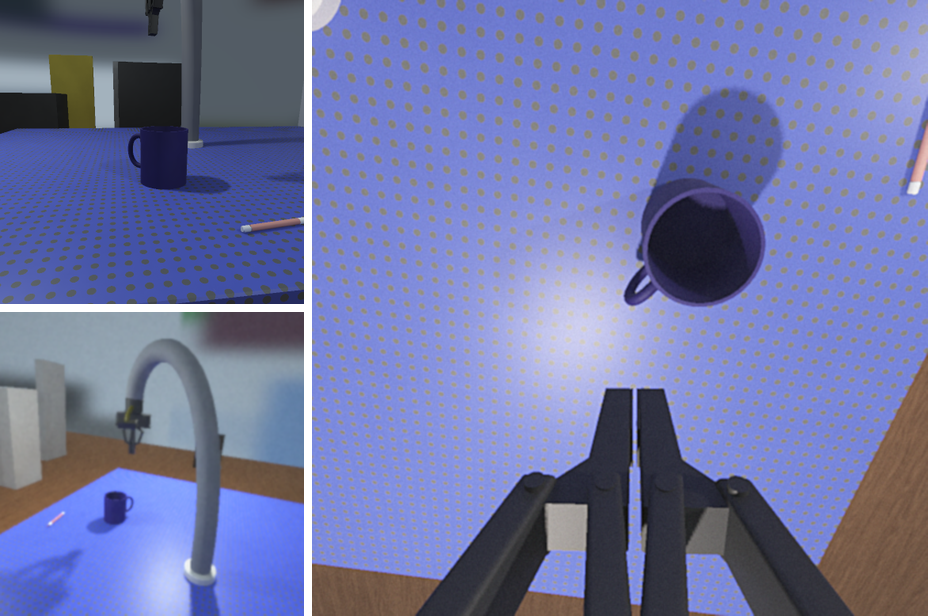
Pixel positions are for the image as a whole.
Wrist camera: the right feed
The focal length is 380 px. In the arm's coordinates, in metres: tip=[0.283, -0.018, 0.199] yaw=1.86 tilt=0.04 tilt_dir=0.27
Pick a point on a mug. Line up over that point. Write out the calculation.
Mug: pixel (697, 244)
Where the gripper would land: (634, 234)
Offset right in the image: about 0.061 m
Offset up in the image: about -0.009 m
Image right, in the arm's axes = (cos(yaw), sin(yaw)) = (cos(1.86), sin(1.86)) = (-0.285, 0.958)
Image up, in the arm's axes = (-sin(yaw), cos(yaw)) = (-0.958, -0.285)
Move = offset right * image right + offset up * image up = 0.061 * (-0.285, 0.958) + (-0.009) * (-0.958, -0.285) = (-0.009, 0.061) m
Target = tip + move = (0.283, -0.018) + (-0.009, 0.061) = (0.274, 0.043) m
Distance to move = sqrt((-0.009)^2 + 0.061^2) = 0.062 m
Lined up before the move (within 0.02 m)? 0.062 >= 0.02, so no
